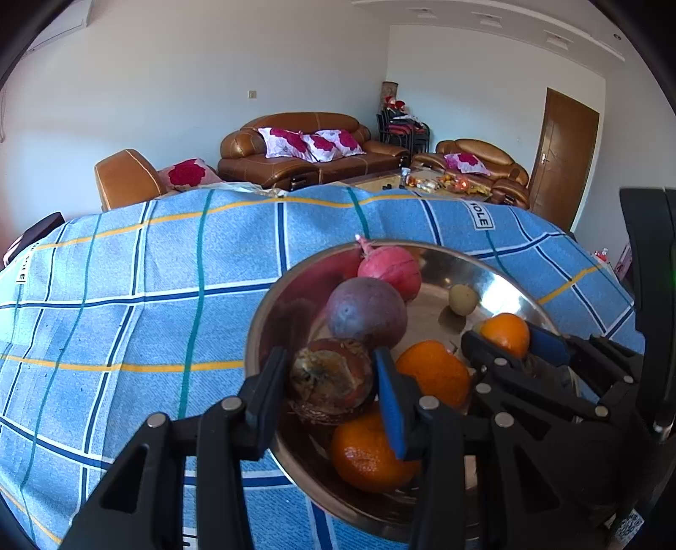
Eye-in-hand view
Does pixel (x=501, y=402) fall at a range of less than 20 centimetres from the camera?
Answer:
Yes.
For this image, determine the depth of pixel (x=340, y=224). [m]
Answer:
0.240
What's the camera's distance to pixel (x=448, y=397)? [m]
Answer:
0.114
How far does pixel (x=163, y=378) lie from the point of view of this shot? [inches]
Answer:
5.9
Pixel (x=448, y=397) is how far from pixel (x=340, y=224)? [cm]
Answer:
17.9
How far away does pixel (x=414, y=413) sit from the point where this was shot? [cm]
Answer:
7.0
